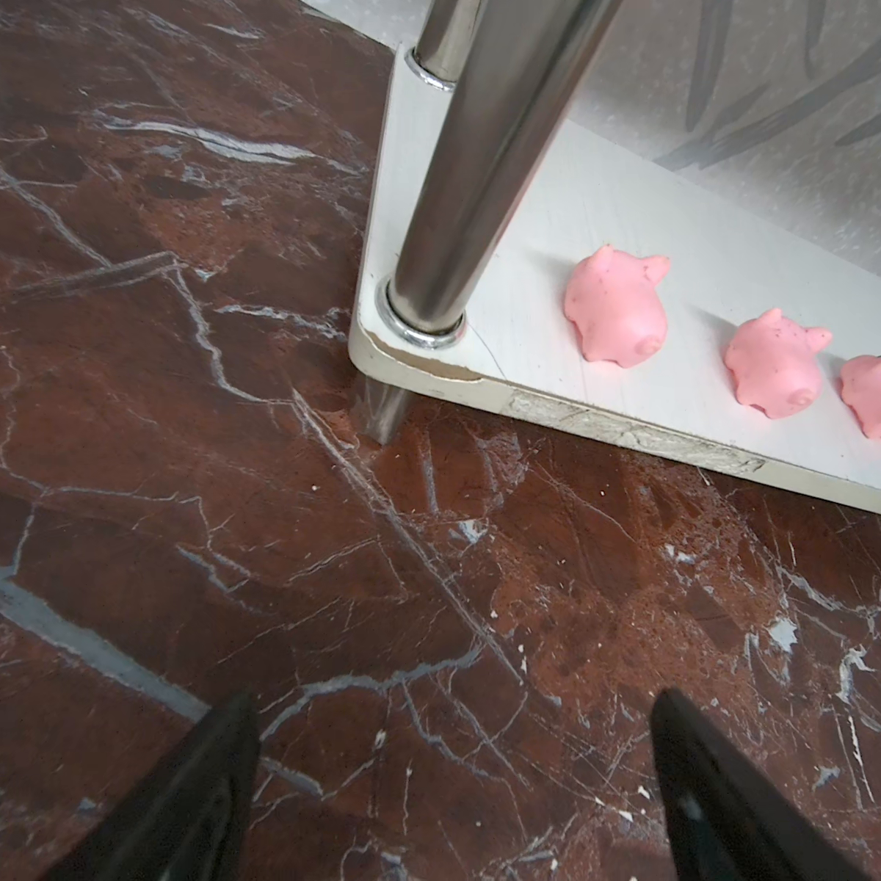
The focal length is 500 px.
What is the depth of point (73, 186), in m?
0.213
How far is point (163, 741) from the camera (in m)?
0.138
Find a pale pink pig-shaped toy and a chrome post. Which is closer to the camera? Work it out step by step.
Pale pink pig-shaped toy: at (768, 356), depth ≈ 20.5 cm
Chrome post: at (538, 38), depth ≈ 9.6 cm
Comparison: 9.6 < 20.5
Closer to the camera: chrome post
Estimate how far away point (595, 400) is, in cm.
17.7
